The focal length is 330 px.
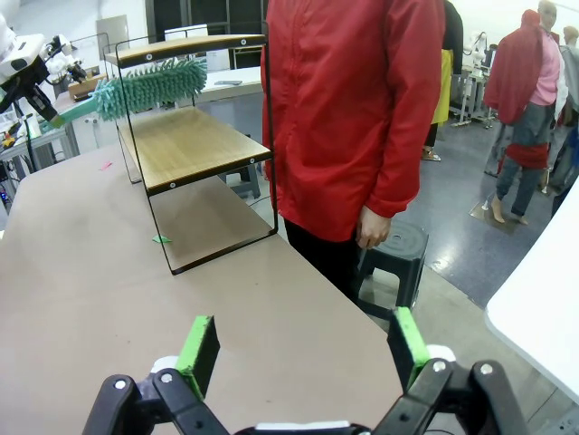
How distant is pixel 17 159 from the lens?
1.878 m

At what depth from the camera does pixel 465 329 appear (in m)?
1.335

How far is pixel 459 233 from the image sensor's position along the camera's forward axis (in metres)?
1.933

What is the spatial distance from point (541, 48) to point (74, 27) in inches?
261.82

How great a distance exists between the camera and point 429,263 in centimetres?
172.4

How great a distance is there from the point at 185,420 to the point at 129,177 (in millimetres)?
869

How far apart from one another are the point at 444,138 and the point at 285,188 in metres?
3.258

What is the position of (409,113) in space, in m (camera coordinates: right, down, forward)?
(0.211, -0.198, 0.527)

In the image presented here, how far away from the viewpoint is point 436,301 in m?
1.492

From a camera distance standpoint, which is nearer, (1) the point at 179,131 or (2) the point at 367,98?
(2) the point at 367,98

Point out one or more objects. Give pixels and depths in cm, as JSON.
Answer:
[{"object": "person", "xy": [353, 110], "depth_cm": 58.8}, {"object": "stool", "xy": [398, 250], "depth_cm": 120.9}]

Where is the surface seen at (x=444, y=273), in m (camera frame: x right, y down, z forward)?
(0.852, 0.259, 1.646)

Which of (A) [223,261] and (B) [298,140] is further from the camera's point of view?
(B) [298,140]

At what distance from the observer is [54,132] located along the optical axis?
1787 millimetres

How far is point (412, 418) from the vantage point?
0.232 feet

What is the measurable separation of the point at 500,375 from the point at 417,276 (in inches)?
50.83

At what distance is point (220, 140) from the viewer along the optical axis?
1.829 feet

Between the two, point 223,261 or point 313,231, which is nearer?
point 223,261
